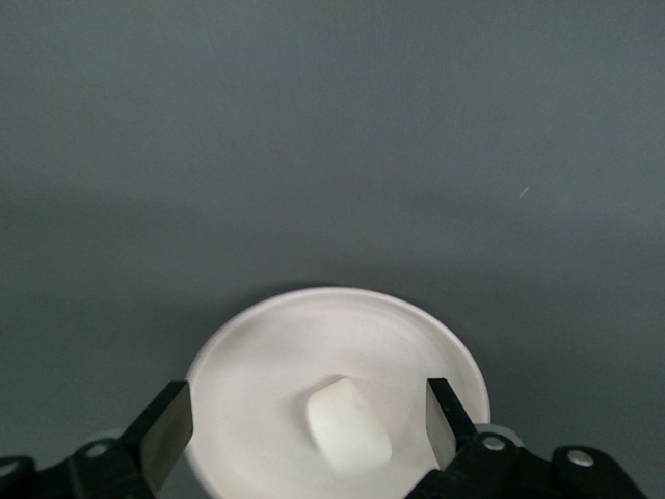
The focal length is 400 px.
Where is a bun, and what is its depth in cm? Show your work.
Location: (348, 426)
Edge pixels: (317, 446), (373, 415)
Apparent span = √((373 − 317)² + (446 − 415)²) = 64 px
Actual span ≈ 4.6 cm
Distance = focal length × actual span ÷ apparent span = 400 × 4.6 ÷ 64 = 28.7 cm
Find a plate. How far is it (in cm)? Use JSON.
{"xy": [270, 364], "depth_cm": 26.8}
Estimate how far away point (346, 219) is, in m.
0.26
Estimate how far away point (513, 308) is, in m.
0.27
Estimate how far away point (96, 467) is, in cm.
10.0
